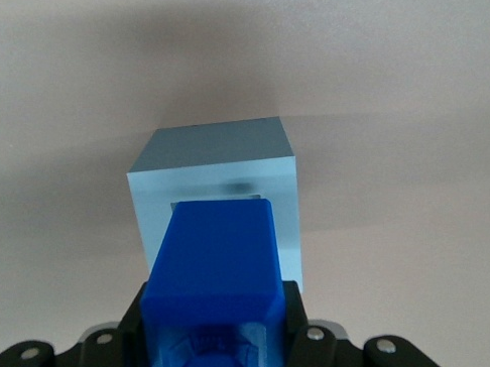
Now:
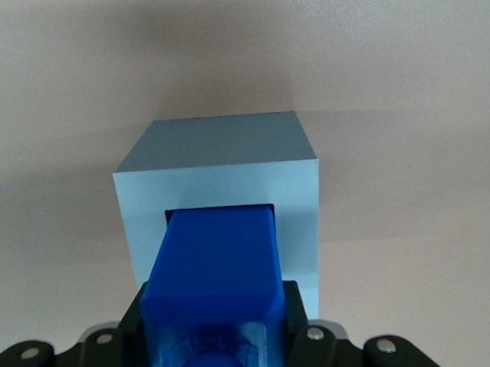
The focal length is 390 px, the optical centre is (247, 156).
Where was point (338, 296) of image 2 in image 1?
[324, 280]
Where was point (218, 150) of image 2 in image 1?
[215, 152]
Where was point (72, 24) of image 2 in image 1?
[82, 43]
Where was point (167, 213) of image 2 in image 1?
[173, 207]
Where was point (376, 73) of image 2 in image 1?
[351, 80]
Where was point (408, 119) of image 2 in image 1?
[381, 120]
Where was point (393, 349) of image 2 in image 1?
on the gripper
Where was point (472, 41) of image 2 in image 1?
[433, 51]
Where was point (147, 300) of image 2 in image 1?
on the gripper
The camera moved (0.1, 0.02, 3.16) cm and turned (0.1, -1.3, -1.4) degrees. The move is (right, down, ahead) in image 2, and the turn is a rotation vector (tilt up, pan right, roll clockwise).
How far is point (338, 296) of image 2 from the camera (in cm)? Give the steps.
In image 1: (324, 280)
Lens distortion: small
With the camera's turn undone = (324, 280) rotated by (-0.1, 1.3, 1.4) degrees = (330, 283)
Disparity in y = 283 - 296 = -13 px
Pixels from centre = 283 - 156 = 127 px
Depth = (focal length · move down - pixels from centre · move ahead) / disparity = (390 · 0.02 - 127 · 3.16) / (-13) = (7.8 - 401.32) / (-13) = -393.52 / (-13) = 30.3 cm
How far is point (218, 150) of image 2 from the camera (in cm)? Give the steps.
In image 1: (215, 152)
Lens distortion: small
With the camera's turn undone = (215, 152) rotated by (-0.1, 1.3, 1.4) degrees = (224, 152)
Disparity in x = 224 - 218 = 6 px, too small to triangulate
Depth by eye ≈ 18.9 cm
